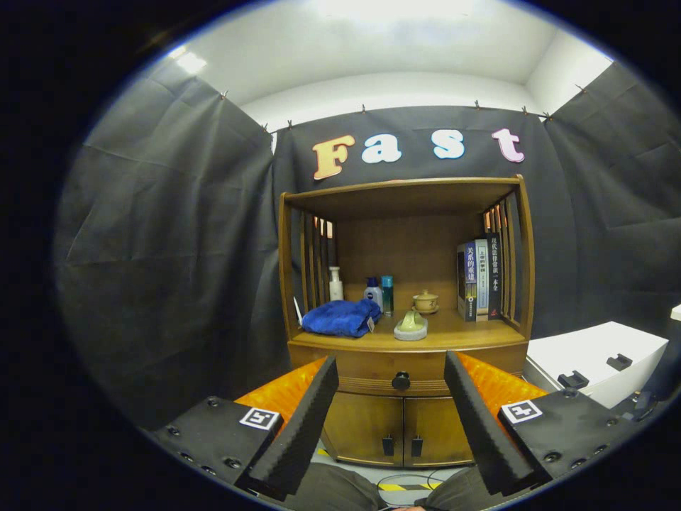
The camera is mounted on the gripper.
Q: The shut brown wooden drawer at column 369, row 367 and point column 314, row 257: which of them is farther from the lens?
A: point column 314, row 257
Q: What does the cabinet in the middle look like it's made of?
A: Brown wood
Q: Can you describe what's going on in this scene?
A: A wooden cabinet stands against black curtains, with colourful letters hung above it. Its shelf holds some bottles, a blue cloth, a lidded pot and a few upright books. Two dark gripper jaws with orange parts reach in from the bottom of the view.
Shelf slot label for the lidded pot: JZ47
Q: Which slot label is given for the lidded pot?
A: JZ47
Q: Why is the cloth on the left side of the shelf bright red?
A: It isn't red; it's blue.
